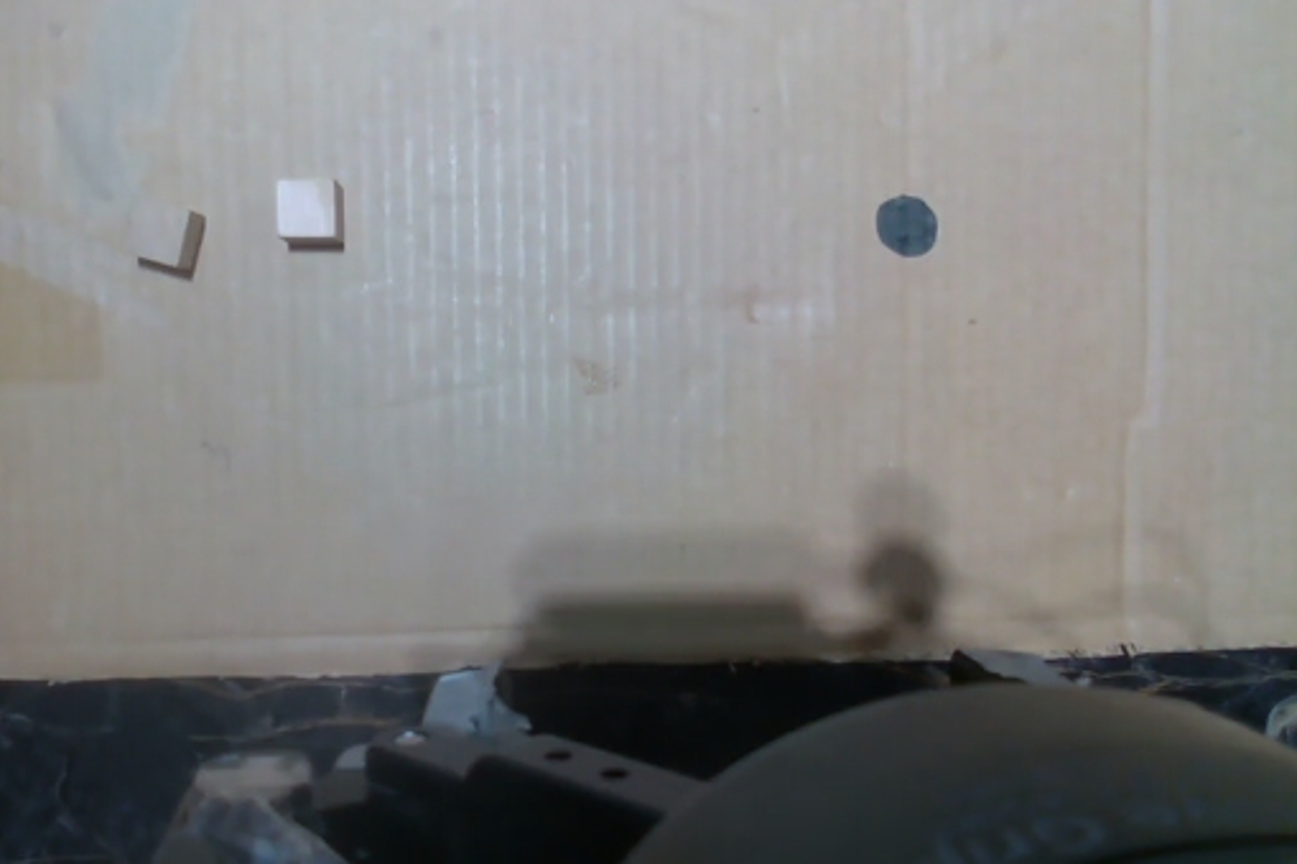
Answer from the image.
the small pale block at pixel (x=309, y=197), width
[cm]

About 2.1 cm.

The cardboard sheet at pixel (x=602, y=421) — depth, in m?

Roughly 0.414 m from the viewpoint.

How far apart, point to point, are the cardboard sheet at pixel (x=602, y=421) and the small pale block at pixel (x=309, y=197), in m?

It's about 0.129 m.

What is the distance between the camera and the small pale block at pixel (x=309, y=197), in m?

0.392 m from the camera.

